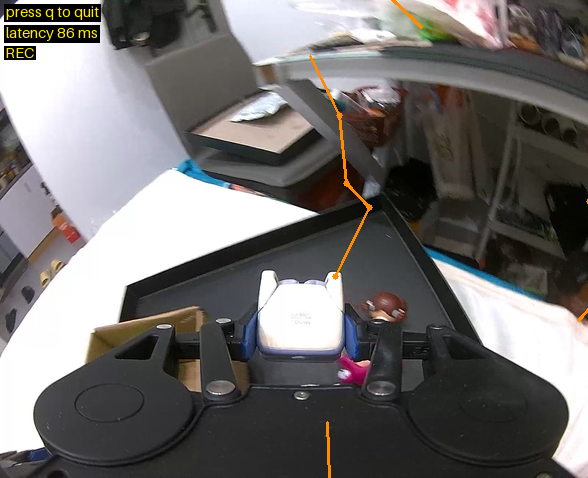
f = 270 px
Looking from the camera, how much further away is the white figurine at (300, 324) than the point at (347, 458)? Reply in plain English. Subtracting the depth of the point at (347, 458) from that of the white figurine at (300, 324) gives 7.7 cm.
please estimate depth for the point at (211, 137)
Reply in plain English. The depth at the point at (211, 137) is 62.6 cm.
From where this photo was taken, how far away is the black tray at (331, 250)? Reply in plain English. The photo places the black tray at (331, 250) at a depth of 34.9 cm.
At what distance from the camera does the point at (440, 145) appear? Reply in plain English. The range from the camera to the point at (440, 145) is 51.2 cm.
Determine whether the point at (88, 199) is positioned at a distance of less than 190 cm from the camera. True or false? True
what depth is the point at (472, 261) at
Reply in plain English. The estimated depth of the point at (472, 261) from the camera is 56.2 cm.
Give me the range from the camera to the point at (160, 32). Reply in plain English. From the viewpoint of this photo, the point at (160, 32) is 85.2 cm away.
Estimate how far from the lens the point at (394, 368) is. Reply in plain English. From the lens, the point at (394, 368) is about 6.4 cm away.
